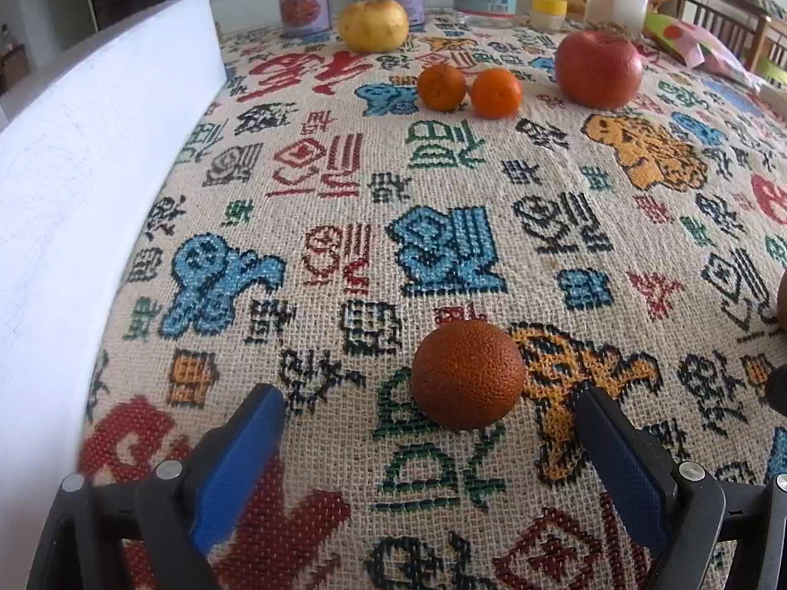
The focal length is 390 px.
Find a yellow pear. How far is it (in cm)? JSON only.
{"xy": [372, 23], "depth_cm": 27.9}
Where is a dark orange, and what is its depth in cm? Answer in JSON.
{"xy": [467, 375], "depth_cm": 9.4}
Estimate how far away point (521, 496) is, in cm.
9.5
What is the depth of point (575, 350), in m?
0.12
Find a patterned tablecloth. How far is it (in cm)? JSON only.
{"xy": [495, 195], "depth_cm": 17.5}
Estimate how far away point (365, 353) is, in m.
0.12
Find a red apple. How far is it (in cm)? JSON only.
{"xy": [599, 69], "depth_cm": 21.1}
